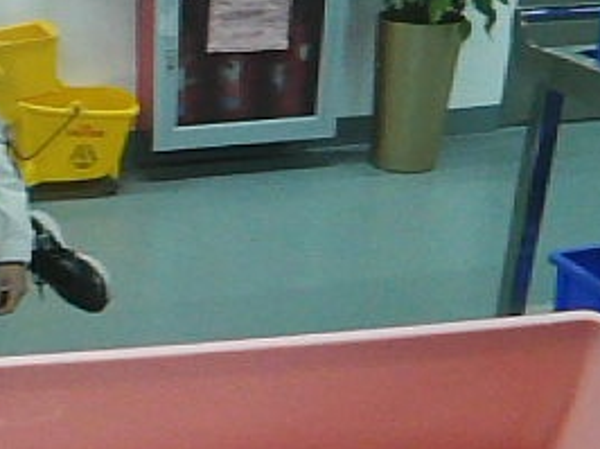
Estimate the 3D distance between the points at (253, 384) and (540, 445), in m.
0.133
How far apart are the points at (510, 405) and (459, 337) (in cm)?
6.0
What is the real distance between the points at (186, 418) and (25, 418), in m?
0.062
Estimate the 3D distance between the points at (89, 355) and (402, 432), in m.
0.138
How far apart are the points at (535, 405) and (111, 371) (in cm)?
17.4
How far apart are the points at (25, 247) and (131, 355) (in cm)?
166.0
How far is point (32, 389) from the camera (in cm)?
41.2
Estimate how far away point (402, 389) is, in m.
0.427
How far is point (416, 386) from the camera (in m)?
0.426
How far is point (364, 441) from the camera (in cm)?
45.5
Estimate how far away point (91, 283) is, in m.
2.136
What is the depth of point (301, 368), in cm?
41.0
